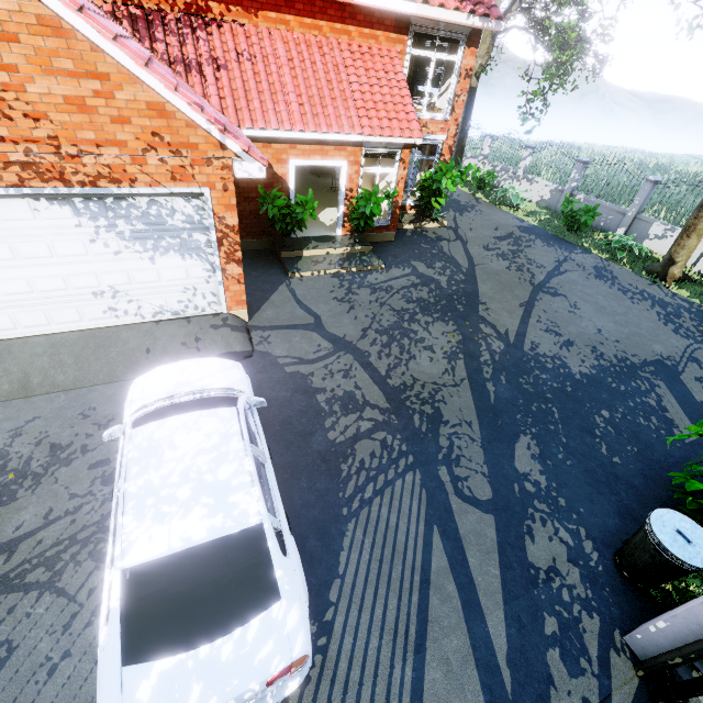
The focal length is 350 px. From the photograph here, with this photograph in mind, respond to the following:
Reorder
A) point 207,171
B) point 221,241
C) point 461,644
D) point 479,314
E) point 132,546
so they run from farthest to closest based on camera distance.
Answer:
point 479,314 → point 221,241 → point 207,171 → point 461,644 → point 132,546

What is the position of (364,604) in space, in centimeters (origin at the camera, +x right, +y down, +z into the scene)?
(14, 289, 401)

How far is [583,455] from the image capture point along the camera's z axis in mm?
6004

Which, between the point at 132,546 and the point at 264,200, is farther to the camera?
the point at 264,200

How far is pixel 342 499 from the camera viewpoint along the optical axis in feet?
16.3

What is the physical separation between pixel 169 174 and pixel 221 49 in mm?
5765

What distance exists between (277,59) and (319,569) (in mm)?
11922

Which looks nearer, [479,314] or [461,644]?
[461,644]

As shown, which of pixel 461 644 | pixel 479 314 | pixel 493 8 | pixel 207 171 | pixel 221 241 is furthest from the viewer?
pixel 493 8

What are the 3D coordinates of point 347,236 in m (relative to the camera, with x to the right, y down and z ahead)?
(-0.13, -3.85, 11.78)

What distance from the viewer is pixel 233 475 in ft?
11.6

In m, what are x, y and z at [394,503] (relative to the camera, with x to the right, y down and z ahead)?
(0.62, 2.16, 4.99)

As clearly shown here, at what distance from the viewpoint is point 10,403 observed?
5.67 m

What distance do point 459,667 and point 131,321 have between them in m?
7.60

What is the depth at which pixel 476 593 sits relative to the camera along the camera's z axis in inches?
166

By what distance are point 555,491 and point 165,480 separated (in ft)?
17.7

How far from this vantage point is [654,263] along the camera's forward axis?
44.3 feet

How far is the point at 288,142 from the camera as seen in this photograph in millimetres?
9594

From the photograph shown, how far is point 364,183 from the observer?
43.5 ft

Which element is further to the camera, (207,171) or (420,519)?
(207,171)

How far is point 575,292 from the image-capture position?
1095cm

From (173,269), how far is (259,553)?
557 centimetres

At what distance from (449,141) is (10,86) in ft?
42.7
